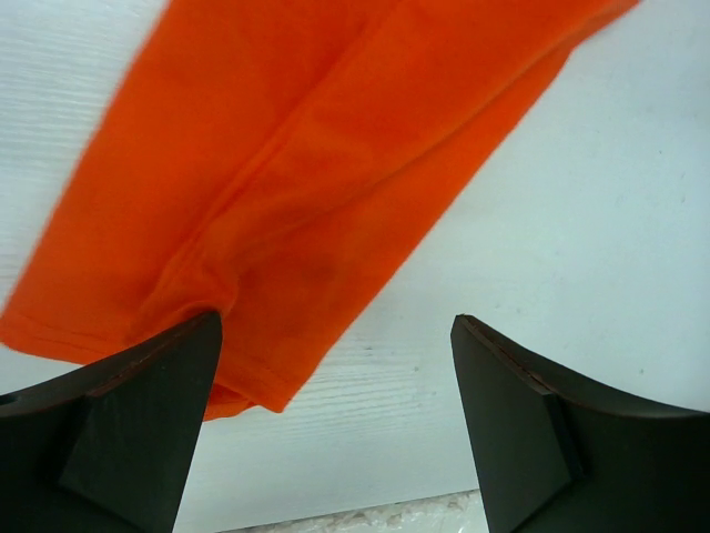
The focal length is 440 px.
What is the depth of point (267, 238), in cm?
17.8
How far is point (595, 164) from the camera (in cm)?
23.7
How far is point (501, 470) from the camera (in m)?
0.101
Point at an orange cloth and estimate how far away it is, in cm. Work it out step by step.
Location: (282, 144)
Edge pixels: (155, 29), (411, 251)
Apparent size = √((411 - 155)² + (251 - 29)²) = 339 px
True size ≈ 13.9 cm
Depth = focal length · true size / apparent size = 440 · 13.9 / 339 = 18.0 cm
